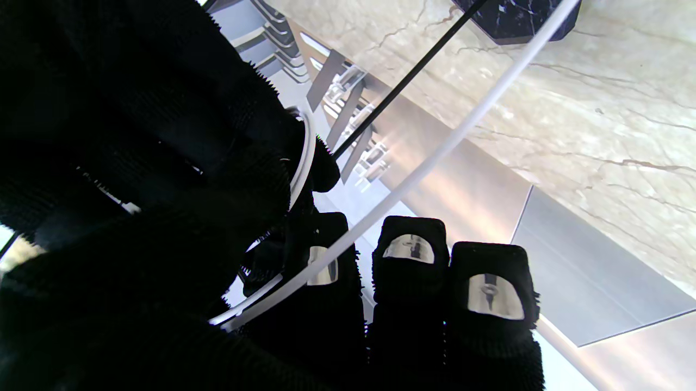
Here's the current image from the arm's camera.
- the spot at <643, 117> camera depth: 184 mm
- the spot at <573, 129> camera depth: 244 mm
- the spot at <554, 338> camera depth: 371 mm
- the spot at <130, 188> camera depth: 94 mm
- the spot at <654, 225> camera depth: 254 mm
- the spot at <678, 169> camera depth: 192 mm
